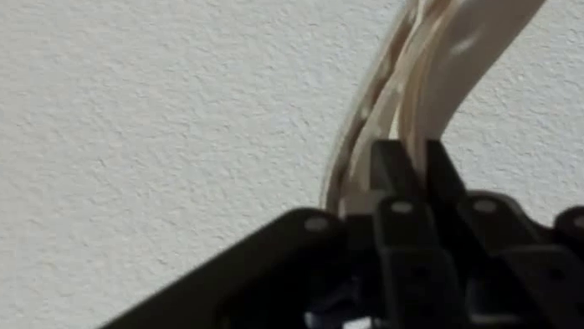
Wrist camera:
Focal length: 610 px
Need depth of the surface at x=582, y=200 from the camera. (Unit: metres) About 0.500 m.
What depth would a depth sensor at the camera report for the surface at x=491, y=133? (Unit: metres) About 0.516 m.
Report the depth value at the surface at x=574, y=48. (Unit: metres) About 0.518 m.
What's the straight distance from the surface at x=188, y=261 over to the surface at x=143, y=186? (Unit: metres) About 0.080 m.
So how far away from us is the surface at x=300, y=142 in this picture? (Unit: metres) About 0.539 m.
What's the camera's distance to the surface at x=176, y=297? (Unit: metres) About 0.101 m.
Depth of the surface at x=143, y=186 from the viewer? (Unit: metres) About 0.561 m.
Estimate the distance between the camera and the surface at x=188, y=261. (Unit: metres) About 0.545 m.
